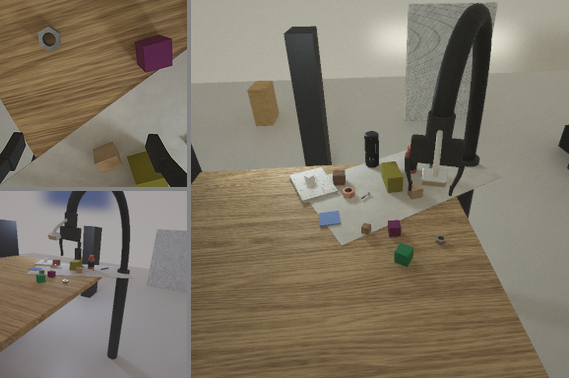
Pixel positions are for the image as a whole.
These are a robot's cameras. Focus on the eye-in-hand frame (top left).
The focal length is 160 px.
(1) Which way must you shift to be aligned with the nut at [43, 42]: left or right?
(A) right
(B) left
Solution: B
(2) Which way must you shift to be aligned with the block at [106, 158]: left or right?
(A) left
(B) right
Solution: B
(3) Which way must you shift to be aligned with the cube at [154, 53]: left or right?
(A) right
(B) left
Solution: A
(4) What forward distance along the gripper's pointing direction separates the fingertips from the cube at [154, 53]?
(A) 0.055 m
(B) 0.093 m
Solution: B
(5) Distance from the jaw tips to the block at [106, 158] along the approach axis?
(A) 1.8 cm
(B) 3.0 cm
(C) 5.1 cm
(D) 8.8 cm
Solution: D
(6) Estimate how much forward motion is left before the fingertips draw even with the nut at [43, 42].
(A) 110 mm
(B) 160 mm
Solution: A
